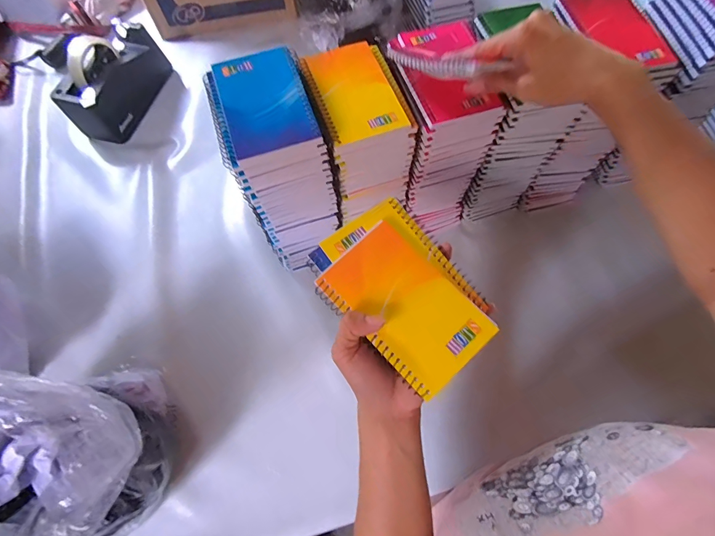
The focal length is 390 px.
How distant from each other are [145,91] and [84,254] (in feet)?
1.034

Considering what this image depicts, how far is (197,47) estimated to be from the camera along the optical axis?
79.5cm

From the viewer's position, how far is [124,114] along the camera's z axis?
0.686m

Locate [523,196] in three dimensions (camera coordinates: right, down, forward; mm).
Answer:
(259, -110, 594)

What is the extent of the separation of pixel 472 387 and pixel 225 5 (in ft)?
2.672

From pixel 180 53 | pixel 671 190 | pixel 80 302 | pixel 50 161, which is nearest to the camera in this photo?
pixel 671 190

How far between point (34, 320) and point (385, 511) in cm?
55.7

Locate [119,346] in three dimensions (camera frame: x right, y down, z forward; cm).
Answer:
(-33.7, 11.2, 55.8)

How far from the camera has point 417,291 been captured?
313 millimetres

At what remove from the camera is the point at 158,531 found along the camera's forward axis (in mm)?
470

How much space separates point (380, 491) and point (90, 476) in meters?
0.230

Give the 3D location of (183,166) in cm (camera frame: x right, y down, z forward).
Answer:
(-29.2, -17.1, 67.0)

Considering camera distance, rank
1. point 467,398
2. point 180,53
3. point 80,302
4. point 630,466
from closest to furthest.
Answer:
point 630,466 → point 467,398 → point 80,302 → point 180,53

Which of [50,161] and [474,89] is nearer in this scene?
[474,89]

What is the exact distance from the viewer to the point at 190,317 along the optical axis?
0.569 metres

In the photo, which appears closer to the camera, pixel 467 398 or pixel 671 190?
pixel 671 190

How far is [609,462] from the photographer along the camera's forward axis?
0.800 ft

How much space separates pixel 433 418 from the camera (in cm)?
50.8

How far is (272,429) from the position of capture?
1.654ft

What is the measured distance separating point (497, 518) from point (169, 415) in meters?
0.407

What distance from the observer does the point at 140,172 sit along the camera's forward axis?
2.180 ft

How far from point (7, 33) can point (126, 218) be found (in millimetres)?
501
